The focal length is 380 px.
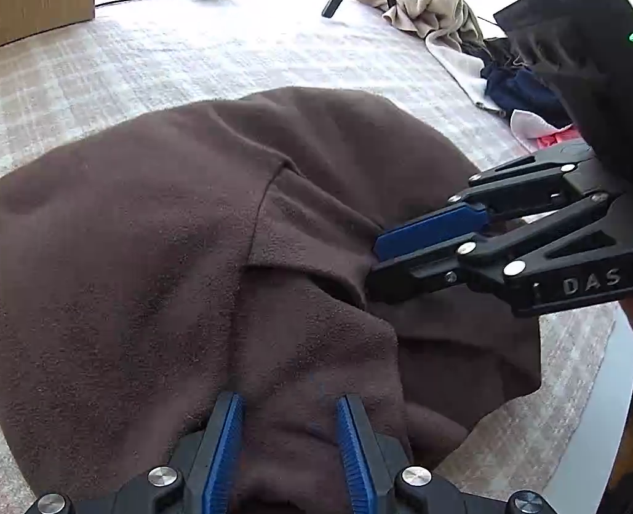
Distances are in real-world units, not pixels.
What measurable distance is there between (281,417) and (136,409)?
0.148 feet

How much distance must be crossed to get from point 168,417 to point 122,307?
0.122ft

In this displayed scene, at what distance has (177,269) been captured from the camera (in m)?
0.116

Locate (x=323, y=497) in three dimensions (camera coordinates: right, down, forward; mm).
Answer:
(3, 73, 98)

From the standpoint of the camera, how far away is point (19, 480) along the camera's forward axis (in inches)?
3.30

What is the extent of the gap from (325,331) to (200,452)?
5.6cm

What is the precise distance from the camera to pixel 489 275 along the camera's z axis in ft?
0.358

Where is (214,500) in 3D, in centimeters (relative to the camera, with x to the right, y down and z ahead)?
(-2.1, 5.0, 6.5)

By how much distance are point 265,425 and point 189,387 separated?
26mm

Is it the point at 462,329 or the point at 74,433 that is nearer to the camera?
the point at 74,433

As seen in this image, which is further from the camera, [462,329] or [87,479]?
[462,329]

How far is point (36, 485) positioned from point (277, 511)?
80 mm

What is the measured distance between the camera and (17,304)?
3.85 inches

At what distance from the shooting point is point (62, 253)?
10.8 centimetres

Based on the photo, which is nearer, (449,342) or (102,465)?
(102,465)

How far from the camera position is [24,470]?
0.259 ft

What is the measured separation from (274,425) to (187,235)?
6.7 centimetres

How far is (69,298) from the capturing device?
103 mm

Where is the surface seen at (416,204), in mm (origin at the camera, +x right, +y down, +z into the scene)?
(48, -26, 178)

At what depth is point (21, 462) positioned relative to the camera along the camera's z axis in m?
0.079

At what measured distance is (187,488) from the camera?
6.4 centimetres
